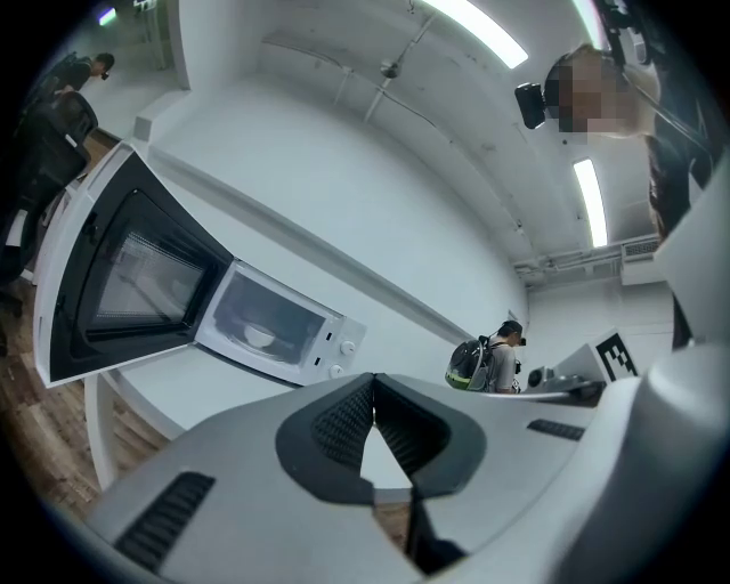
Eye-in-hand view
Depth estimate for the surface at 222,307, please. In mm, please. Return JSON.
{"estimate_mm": 374}
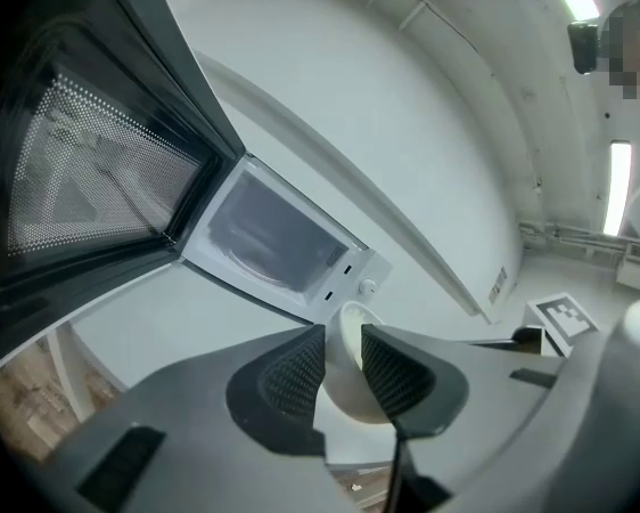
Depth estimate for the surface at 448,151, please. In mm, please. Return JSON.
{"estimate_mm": 1129}
